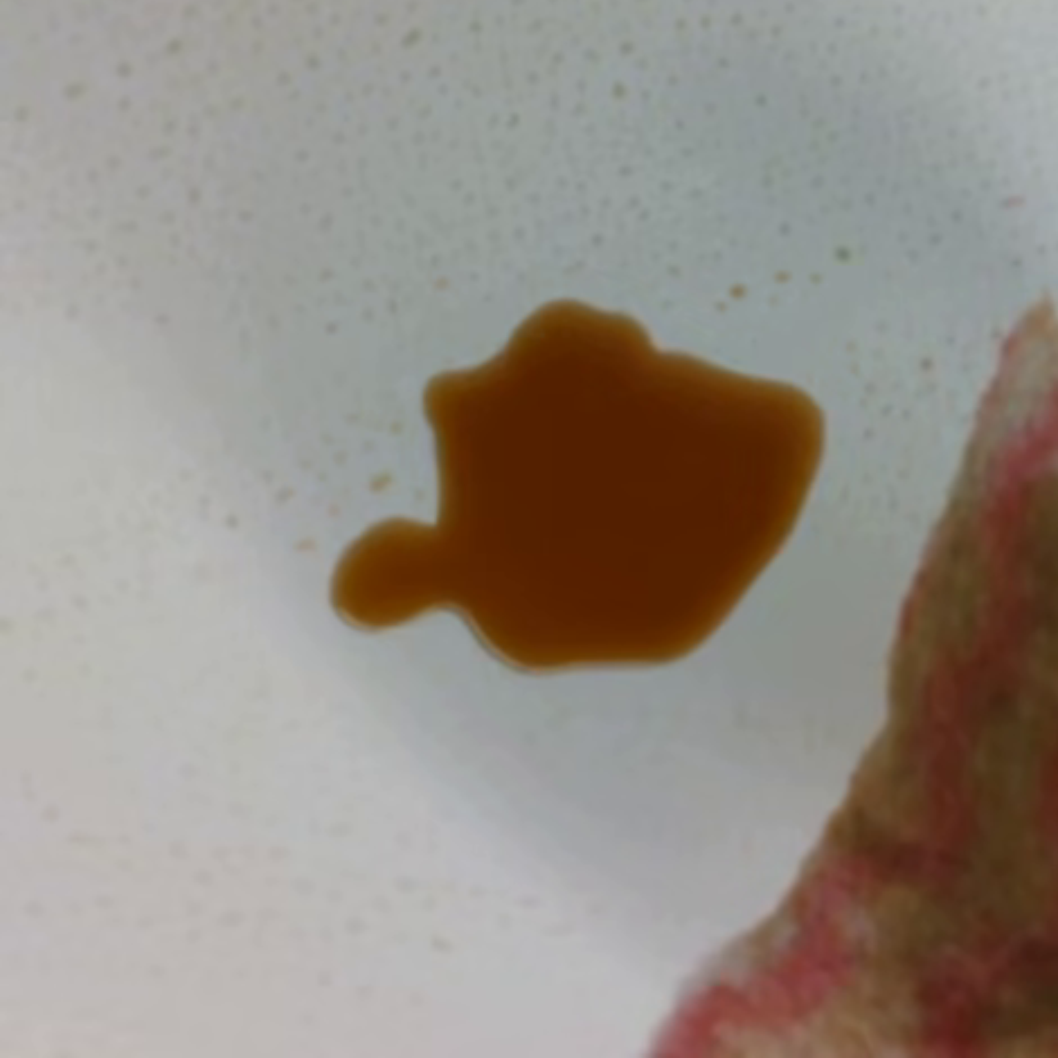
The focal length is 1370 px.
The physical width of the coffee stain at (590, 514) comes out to 5.0 centimeters.
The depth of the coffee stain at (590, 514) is 19.8 centimeters.
